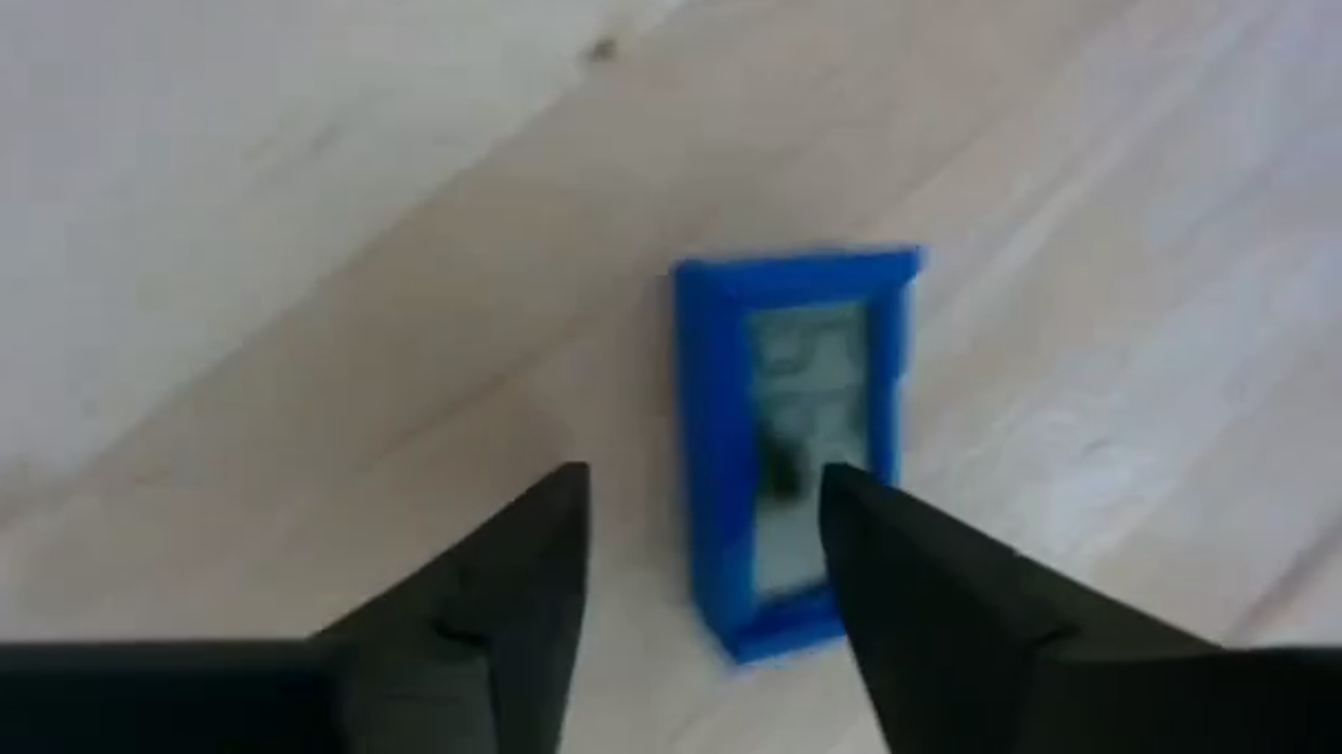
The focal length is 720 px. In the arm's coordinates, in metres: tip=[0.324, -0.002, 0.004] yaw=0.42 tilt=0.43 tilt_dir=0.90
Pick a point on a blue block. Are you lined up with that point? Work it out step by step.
Blue block: at (799, 400)
Where the gripper would land: (704, 488)
Offset right in the picture ≈ 0.014 m
Offset up in the picture ≈ 0.014 m
Picture right, in the arm's axes = (cos(yaw), sin(yaw)) = (cos(0.42), sin(0.42)) = (0.913, 0.408)
Picture up, in the arm's axes = (-sin(yaw), cos(yaw)) = (-0.408, 0.913)
Move = offset right * picture right + offset up * picture up = 0.014 * (0.913, 0.408) + 0.014 * (-0.408, 0.913) = (0.007, 0.018) m
Goal = tip + move = (0.324, -0.002) + (0.007, 0.018) = (0.331, 0.016) m
Distance to move = sqrt(0.007^2 + 0.018^2) = 0.019 m
Lined up (within 0.02 m)? 0.019 < 0.02, so yes
